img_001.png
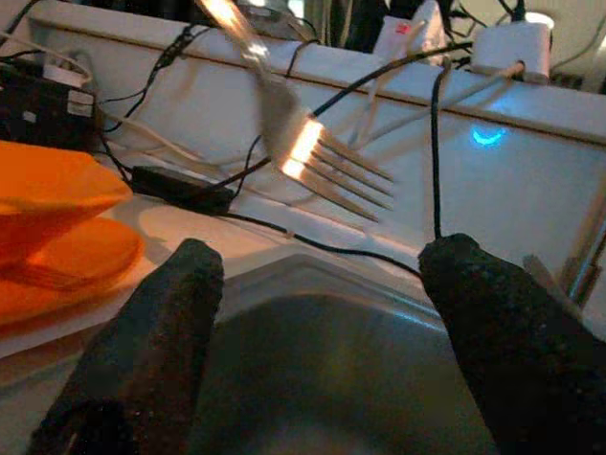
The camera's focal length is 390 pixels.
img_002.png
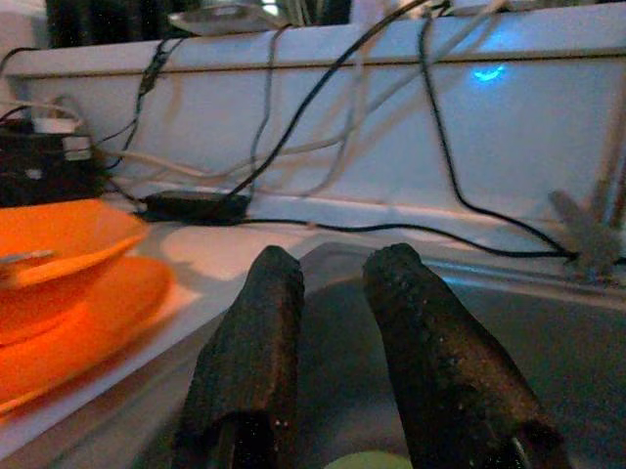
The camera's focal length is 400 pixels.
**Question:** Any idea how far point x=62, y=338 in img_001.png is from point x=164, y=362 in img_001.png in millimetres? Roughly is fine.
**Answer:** ~165 millimeters

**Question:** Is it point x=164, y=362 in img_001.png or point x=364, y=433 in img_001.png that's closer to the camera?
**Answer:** point x=164, y=362 in img_001.png

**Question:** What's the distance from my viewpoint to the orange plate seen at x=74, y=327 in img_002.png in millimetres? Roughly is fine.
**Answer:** ~258 millimeters

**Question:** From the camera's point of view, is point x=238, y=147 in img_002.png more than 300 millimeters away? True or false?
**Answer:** true

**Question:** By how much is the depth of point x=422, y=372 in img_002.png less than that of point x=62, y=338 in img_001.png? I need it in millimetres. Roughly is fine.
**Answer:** 125 millimeters

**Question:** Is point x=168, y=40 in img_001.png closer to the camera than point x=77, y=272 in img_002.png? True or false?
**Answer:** false

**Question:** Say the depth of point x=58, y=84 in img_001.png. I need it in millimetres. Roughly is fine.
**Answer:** ~551 millimeters

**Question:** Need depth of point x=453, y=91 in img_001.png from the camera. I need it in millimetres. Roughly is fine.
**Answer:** ~375 millimeters

